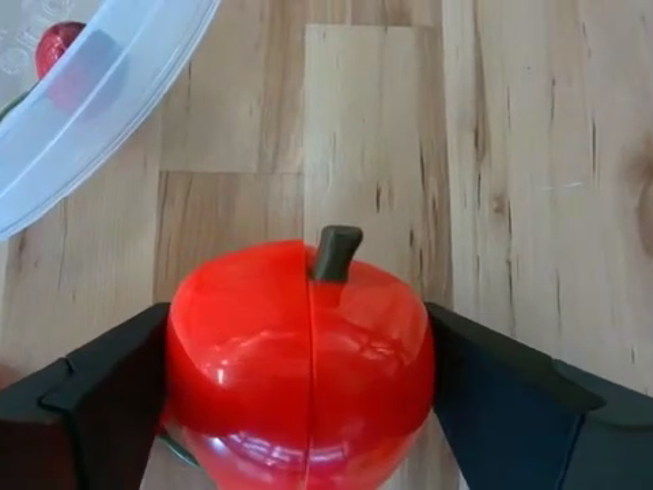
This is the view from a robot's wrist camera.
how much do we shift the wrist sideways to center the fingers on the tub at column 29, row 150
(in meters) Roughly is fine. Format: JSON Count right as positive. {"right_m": -0.06}
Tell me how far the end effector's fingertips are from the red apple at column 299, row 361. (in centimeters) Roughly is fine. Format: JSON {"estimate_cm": 3}
